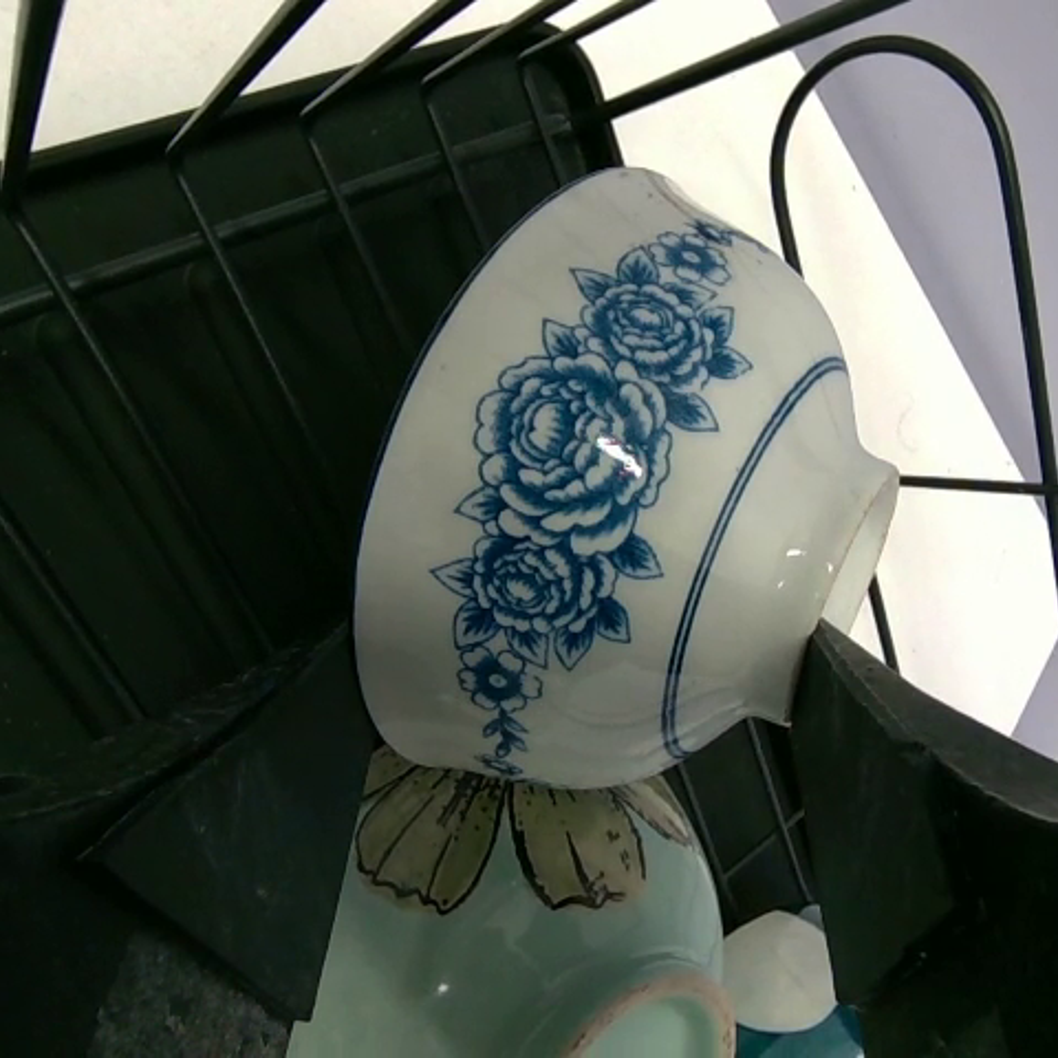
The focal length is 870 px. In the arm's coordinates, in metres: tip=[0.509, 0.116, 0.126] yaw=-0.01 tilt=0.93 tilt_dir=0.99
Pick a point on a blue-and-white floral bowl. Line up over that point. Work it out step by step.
Blue-and-white floral bowl: pixel (596, 488)
Going straight down, the gripper lands at: (581, 632)
Gap right in the image ≈ -0.017 m
Gap up in the image ≈ 0.028 m
Image right, in the arm's axes = (cos(yaw), sin(yaw)) = (cos(-0.01), sin(-0.01)) = (1.000, -0.010)
Image up, in the arm's axes = (-sin(yaw), cos(yaw)) = (0.010, 1.000)
Move = gap right × image right + gap up × image up = -0.017 × (1.000, -0.010) + 0.028 × (0.010, 1.000) = (-0.017, 0.028) m
Target = tip + move = (0.509, 0.116) + (-0.017, 0.028) = (0.492, 0.144) m
Distance to move = √((-0.017)² + 0.028²) = 0.033 m
Lined up to begin with (within 0.02 m)? 0.033 ≥ 0.02, so no
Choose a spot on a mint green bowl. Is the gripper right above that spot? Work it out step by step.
Mint green bowl: pixel (532, 951)
Going straight down, the gripper lands at: (581, 632)
Gap right in the image ≈ -0.006 m
Gap up in the image ≈ -0.061 m
Image right, in the arm's axes = (cos(yaw), sin(yaw)) = (cos(-0.01), sin(-0.01)) = (1.000, -0.010)
Image up, in the arm's axes = (-sin(yaw), cos(yaw)) = (0.010, 1.000)
Move = gap right × image right + gap up × image up = -0.006 × (1.000, -0.010) + (-0.061) × (0.010, 1.000) = (-0.007, -0.061) m
Target = tip + move = (0.509, 0.116) + (-0.007, -0.061) = (0.502, 0.055) m
Distance to move = √((-0.007)² + (-0.061)²) = 0.061 m
Lined up (within 0.02 m)? 0.061 ≥ 0.02, so no
